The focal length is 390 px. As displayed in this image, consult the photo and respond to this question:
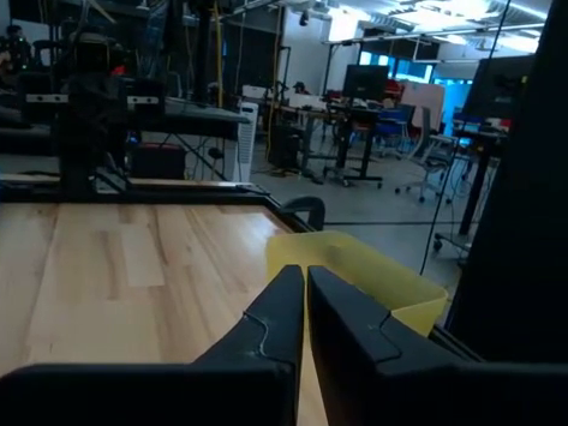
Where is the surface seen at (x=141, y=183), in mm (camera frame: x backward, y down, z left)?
(-805, -63, 301)

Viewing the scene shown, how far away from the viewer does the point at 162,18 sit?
1.051 m

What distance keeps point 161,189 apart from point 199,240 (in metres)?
0.237

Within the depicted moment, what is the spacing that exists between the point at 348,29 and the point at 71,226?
5940 mm

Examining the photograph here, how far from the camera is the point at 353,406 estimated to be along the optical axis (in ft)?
0.215

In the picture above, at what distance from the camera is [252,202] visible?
82.3cm

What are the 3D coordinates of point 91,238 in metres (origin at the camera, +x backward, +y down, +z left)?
(-0.549, 0.037, 0.279)

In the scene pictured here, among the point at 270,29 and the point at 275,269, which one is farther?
the point at 270,29

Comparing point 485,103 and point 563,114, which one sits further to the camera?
point 485,103

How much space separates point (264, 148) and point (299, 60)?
1413mm

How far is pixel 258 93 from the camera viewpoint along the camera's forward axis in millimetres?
5281

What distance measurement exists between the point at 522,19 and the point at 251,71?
3518 millimetres

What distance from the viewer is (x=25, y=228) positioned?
54.4 centimetres

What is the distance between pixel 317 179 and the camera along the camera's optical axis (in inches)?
193.29

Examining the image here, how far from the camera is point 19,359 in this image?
309mm

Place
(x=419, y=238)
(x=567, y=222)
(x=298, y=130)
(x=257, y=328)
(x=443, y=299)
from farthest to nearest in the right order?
(x=298, y=130)
(x=419, y=238)
(x=567, y=222)
(x=443, y=299)
(x=257, y=328)

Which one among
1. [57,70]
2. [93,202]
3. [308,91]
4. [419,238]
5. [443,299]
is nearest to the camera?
[443,299]

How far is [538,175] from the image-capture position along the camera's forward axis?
1.301m

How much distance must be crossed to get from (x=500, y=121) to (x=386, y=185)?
227.0 cm

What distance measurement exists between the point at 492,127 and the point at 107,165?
301.5cm

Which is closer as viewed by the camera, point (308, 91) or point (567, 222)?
point (567, 222)

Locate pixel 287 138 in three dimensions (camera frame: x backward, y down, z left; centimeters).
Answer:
(-515.2, -97.7, -4.0)

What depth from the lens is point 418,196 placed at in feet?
16.046
